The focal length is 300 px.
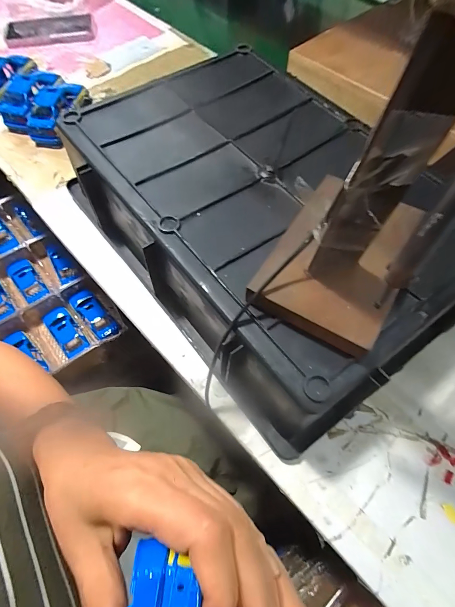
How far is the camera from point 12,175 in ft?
1.555

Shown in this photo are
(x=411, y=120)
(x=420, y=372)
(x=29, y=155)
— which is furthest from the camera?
(x=29, y=155)

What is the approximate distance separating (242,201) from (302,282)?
117 mm

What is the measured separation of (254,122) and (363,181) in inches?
9.51

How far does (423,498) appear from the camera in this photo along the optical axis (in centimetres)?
24.0

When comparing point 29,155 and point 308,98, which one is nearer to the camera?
point 308,98

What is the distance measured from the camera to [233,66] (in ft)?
1.421

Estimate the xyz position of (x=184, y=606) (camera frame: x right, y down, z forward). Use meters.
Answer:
(-0.015, 0.108, 0.086)

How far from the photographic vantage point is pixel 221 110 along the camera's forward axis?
0.387 m

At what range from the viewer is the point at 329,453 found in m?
0.260

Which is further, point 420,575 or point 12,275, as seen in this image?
point 12,275

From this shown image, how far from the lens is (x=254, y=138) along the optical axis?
0.367 meters

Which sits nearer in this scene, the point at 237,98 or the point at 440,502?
the point at 440,502

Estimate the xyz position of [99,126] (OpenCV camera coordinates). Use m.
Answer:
(-0.138, -0.179, 0.356)

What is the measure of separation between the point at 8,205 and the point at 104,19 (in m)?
0.435

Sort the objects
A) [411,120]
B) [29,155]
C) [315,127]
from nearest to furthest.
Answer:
[411,120]
[315,127]
[29,155]

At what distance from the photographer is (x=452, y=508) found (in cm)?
23.6

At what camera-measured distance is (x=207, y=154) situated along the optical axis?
346mm

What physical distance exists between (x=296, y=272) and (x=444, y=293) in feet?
0.416

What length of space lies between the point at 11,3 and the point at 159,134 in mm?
671

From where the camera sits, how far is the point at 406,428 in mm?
275

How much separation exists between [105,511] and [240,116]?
0.402m

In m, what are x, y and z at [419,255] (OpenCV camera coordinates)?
(0.087, -0.018, 0.142)
